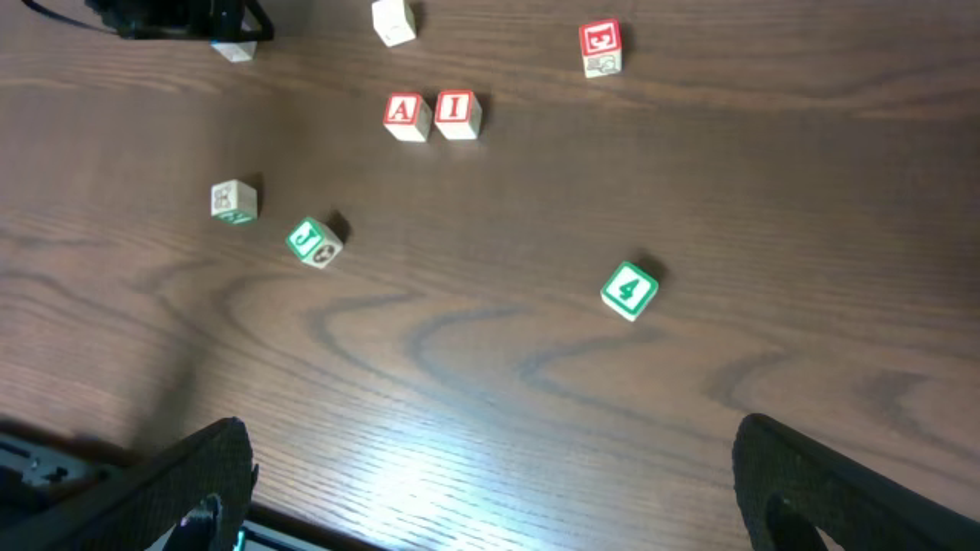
### How much reach is still needed along the approach axis to get level with the block at (x=631, y=288)?
(1) 0.47 m (2) 0.24 m
(2) 0.24 m

### gripper axis vs the block at (x=631, y=288): inside 0.05 m?
(1) No (2) Yes
(1) No

